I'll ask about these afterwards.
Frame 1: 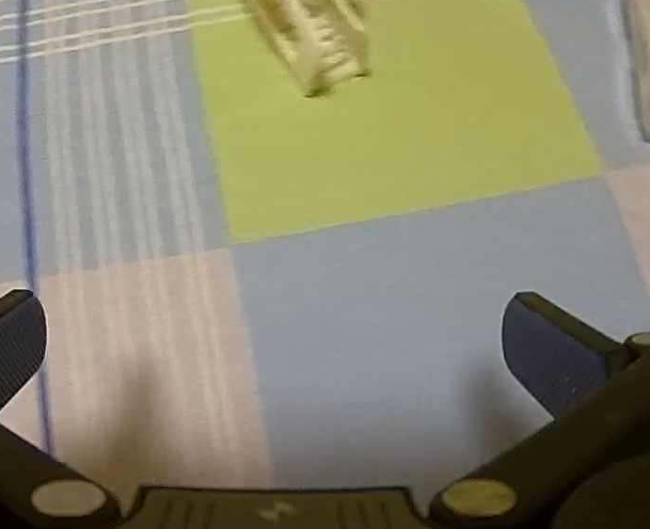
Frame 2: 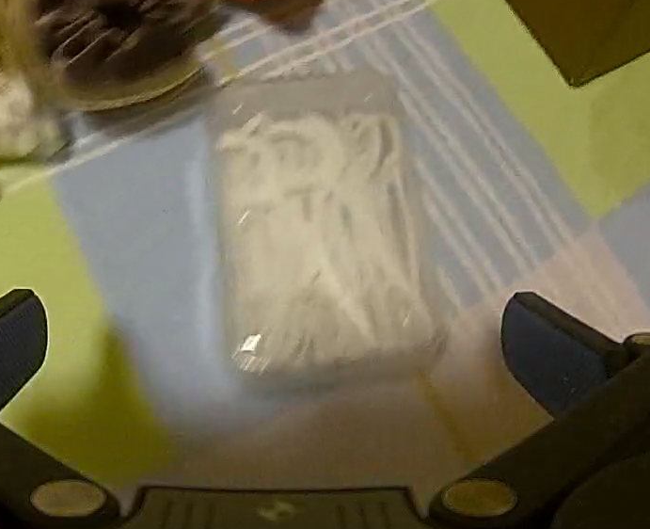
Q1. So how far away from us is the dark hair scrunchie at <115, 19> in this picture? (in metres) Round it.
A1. ~0.19 meters

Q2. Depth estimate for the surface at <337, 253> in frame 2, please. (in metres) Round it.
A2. ~0.18 meters

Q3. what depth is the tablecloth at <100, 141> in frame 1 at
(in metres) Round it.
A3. ~0.24 meters

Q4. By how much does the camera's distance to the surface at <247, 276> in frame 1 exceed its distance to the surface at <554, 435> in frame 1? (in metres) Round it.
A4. ~0.15 meters

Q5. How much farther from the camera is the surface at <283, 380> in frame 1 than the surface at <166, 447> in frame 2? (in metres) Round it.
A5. 0.04 meters

